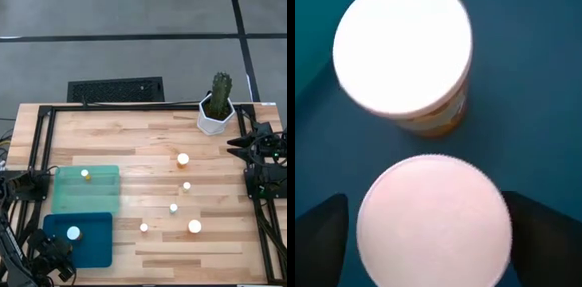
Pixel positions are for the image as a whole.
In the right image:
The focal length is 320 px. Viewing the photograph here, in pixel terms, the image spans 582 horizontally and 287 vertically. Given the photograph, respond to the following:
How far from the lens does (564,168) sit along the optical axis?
16.4 centimetres

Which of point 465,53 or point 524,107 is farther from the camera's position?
point 524,107

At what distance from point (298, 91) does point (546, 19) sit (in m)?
0.137

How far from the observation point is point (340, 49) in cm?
10.8

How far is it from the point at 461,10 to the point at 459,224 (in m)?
0.069

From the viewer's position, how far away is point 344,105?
17.4 cm

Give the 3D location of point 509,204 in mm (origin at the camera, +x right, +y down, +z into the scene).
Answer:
(21, 18, 100)

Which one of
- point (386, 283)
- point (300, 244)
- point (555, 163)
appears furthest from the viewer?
point (555, 163)

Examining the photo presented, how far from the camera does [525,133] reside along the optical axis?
6.57 inches

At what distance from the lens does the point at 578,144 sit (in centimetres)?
16.5

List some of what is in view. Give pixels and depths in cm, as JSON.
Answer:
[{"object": "bottle", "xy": [434, 229], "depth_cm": 9.7}]

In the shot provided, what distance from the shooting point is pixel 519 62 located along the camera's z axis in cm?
17.1

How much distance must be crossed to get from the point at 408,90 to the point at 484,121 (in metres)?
0.071

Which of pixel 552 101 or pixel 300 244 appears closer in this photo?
pixel 300 244

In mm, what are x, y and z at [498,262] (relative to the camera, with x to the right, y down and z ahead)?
(17, 34, 96)

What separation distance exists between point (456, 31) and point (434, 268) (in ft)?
0.245

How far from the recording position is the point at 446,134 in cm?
16.7

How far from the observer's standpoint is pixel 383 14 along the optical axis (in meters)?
0.109
